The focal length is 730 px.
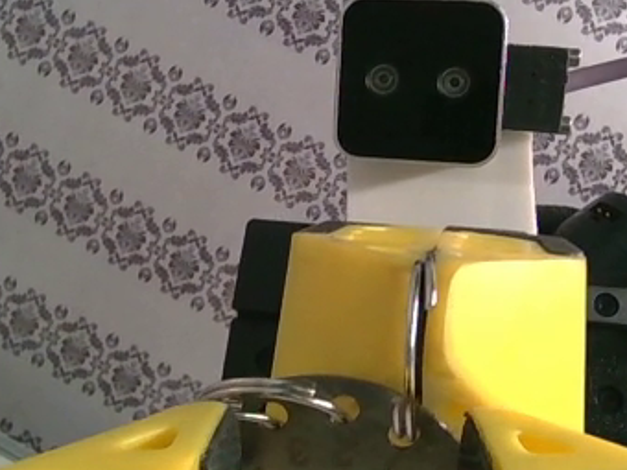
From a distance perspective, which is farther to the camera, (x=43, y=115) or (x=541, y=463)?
(x=43, y=115)

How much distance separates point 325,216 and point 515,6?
261 millimetres

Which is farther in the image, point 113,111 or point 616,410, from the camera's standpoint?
point 113,111

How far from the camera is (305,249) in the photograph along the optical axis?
12.1 centimetres

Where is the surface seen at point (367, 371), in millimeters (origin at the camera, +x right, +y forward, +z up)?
(8, 101, -19)

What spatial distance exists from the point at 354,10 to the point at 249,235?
64 mm

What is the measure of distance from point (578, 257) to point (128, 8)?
0.647 m

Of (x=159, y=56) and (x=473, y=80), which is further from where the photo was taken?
(x=159, y=56)

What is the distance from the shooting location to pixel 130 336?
2.423 feet

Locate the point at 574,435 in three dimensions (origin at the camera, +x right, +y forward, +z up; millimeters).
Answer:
(29, 81, -22)

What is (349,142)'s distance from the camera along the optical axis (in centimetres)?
18.8

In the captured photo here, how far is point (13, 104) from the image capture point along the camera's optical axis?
717mm

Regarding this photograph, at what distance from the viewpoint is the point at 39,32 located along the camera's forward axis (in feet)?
2.301

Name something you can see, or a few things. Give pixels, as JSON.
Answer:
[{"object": "small wire ring", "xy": [249, 387]}]

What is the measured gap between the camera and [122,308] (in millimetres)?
735

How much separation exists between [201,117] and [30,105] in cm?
17.3

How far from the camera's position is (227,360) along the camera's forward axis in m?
0.182

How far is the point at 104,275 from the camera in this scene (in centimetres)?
73.2
